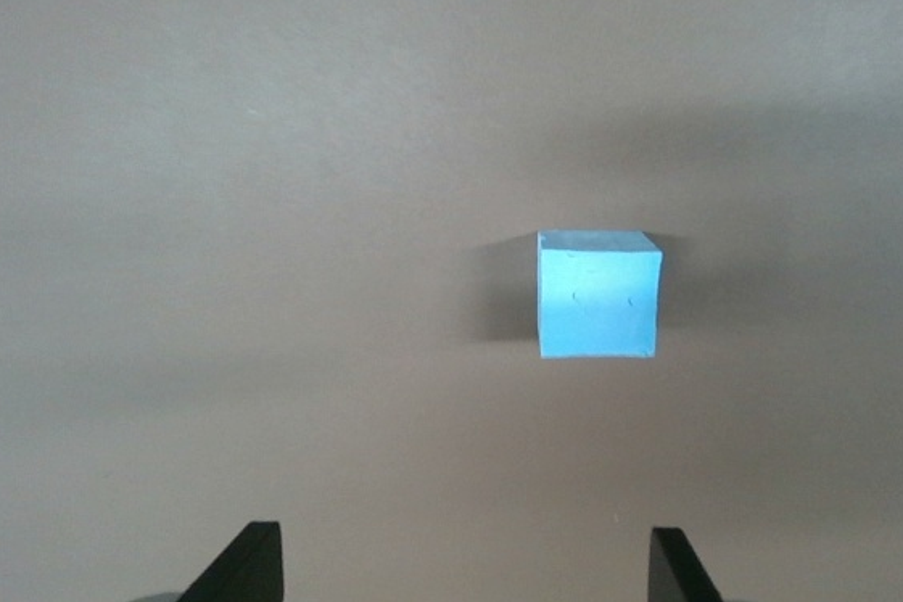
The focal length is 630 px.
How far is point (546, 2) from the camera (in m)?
0.326
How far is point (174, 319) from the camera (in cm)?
38.2
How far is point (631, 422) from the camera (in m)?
0.400
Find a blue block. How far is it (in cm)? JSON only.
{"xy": [594, 276], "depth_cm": 31.3}
